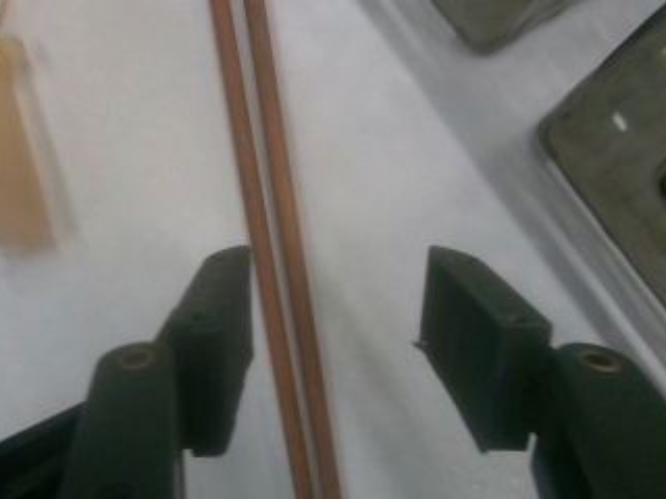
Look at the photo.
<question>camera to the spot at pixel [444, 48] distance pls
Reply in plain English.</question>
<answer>Maybe 6.9 inches.</answer>
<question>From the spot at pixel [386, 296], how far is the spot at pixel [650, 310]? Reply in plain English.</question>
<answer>Approximately 3.5 inches.</answer>
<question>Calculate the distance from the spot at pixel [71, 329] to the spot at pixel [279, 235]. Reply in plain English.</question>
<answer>Close to 3.1 inches.</answer>
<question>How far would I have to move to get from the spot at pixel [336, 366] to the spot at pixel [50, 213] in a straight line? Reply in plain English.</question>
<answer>Approximately 4.5 inches.</answer>
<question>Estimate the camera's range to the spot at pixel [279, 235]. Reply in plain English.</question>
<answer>The spot at pixel [279, 235] sits about 6.2 inches away.</answer>
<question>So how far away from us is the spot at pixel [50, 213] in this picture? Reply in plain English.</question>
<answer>Estimated at 6.0 inches.</answer>
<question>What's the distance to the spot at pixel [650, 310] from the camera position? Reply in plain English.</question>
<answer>That's 6.4 inches.</answer>
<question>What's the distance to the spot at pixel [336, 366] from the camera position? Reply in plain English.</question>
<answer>The camera is 6.0 inches from the spot at pixel [336, 366].</answer>
